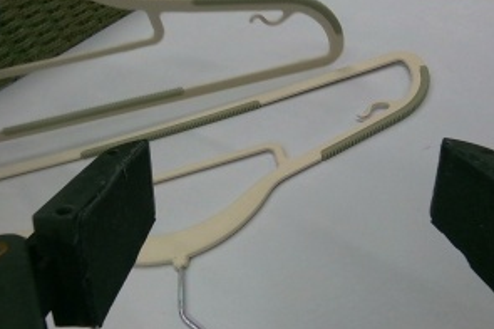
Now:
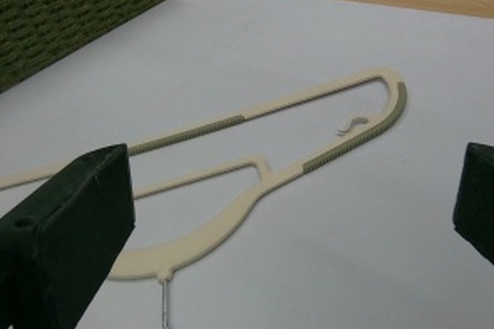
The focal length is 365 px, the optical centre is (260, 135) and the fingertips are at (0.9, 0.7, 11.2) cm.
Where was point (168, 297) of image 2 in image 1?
[184, 285]
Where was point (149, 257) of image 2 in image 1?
[166, 244]
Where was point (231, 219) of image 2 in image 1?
[248, 206]
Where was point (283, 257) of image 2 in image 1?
[301, 245]
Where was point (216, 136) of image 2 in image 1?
[233, 122]
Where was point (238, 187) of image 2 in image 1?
[255, 173]
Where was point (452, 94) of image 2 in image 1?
[478, 78]
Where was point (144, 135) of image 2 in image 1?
[160, 120]
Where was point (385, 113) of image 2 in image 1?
[407, 98]
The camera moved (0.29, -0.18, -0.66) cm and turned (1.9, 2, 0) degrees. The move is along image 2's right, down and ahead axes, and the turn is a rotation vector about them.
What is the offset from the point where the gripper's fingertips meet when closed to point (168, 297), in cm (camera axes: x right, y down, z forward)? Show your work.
In image 1: (184, 285)
Lens distortion: small
Without the rotation = (184, 285) rotated by (-1.9, -2, 0) degrees = (169, 301)
Disparity in y = 301 - 297 = 4 px, too small to triangulate
Depth ≈ 19.8 cm
Right of the camera = (x - centre x) * depth / focal length = (168 - 260) * 19.8 / 365 = -5.0 cm
Down from the camera = (y - centre y) * depth / focal length = (297 - 135) * 19.8 / 365 = 8.8 cm
Offset = (right, down, depth) - fingertips = (-5.0, 8.8, 19.8) - (0.9, 0.7, 11.2) = (-5.9, 8.1, 8.6) cm
Between the fingers? no
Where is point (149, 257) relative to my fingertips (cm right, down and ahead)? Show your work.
In image 1: (166, 244)
Lens distortion: small
Without the rotation = (166, 244) rotated by (-1.9, -2, 0) degrees = (151, 258)
Disparity in x = 151 - 149 = 2 px, too small to triangulate
Depth ≈ 21.7 cm
Right of the camera = (x - centre x) * depth / focal length = (149 - 260) * 21.7 / 365 = -6.6 cm
Down from the camera = (y - centre y) * depth / focal length = (257 - 135) * 21.7 / 365 = 7.3 cm
Offset = (right, down, depth) - fingertips = (-6.6, 7.3, 21.7) - (0.9, 0.7, 11.2) = (-7.5, 6.6, 10.5) cm
Between the fingers? no
